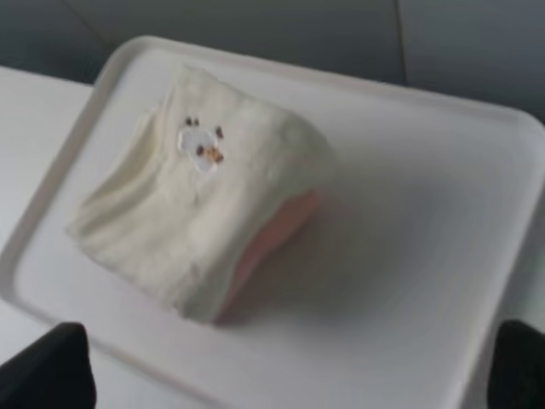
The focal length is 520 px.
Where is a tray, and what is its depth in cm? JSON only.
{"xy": [371, 311], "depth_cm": 34.7}
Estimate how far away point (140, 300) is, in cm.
39.7
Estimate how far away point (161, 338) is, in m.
0.382
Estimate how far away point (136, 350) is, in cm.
38.4
